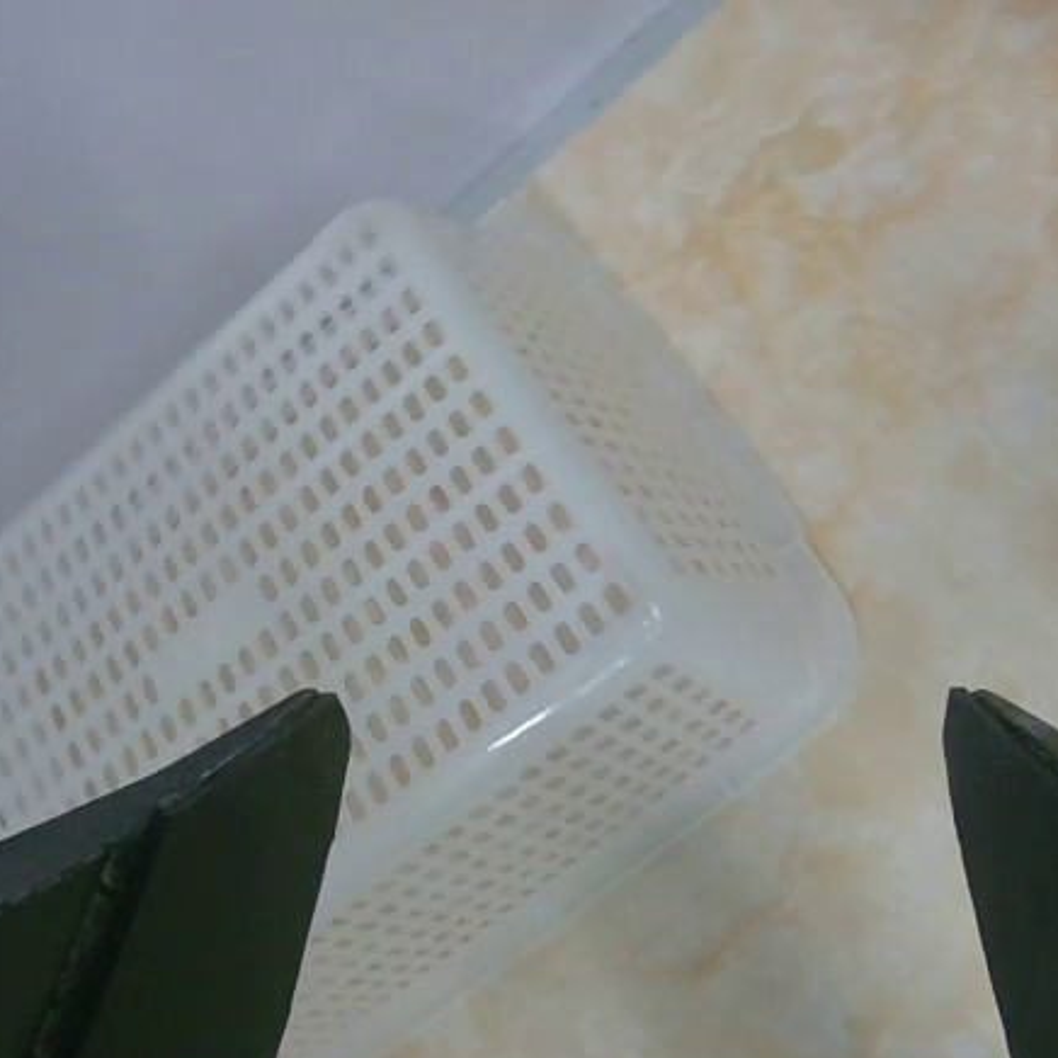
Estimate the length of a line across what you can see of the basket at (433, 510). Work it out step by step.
Actual size ≈ 24.5 cm
Edges: (133, 411), (587, 900)
Apparent size = sqrt((587 - 133)^2 + (900 - 411)^2) = 667 px
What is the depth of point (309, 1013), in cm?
37.8
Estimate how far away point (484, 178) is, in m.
0.472
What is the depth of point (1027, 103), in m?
0.392
